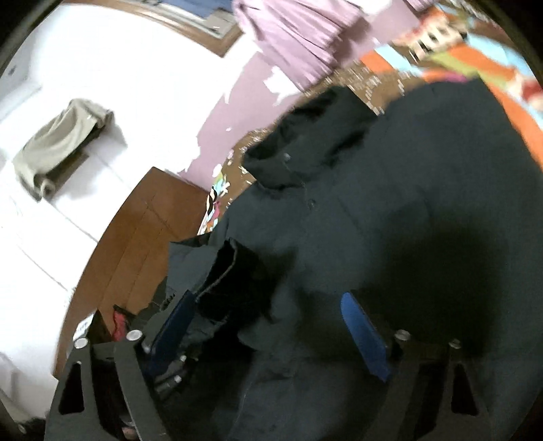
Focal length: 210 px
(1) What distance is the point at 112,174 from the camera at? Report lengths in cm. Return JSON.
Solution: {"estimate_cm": 103.3}
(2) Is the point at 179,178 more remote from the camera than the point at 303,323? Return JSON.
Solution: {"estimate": true}
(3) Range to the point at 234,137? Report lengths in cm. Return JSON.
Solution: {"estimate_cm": 108.0}
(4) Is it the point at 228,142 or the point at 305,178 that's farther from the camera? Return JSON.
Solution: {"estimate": "point at 228,142"}
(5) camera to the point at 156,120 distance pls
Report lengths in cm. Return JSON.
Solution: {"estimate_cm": 101.1}
